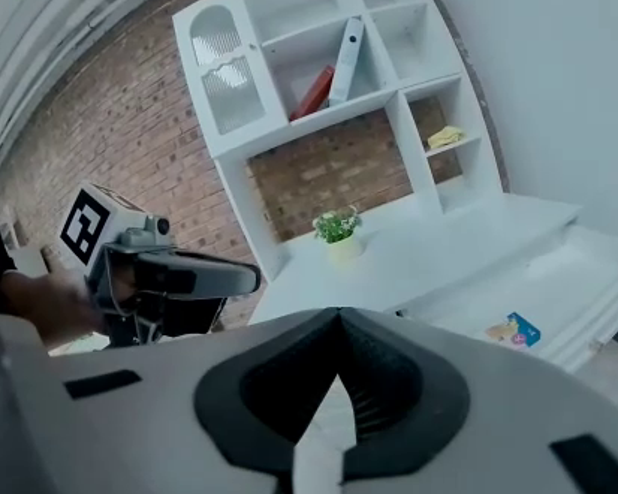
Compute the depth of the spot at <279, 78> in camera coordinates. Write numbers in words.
eight hundred thirty-one millimetres
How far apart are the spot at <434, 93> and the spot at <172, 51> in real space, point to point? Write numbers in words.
one thousand three hundred eighty-four millimetres
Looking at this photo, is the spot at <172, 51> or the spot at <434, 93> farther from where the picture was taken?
the spot at <172, 51>
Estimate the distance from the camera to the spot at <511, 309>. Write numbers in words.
four hundred fifteen millimetres
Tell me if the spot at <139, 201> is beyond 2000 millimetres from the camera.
nope
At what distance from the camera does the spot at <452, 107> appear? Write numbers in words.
seven hundred four millimetres
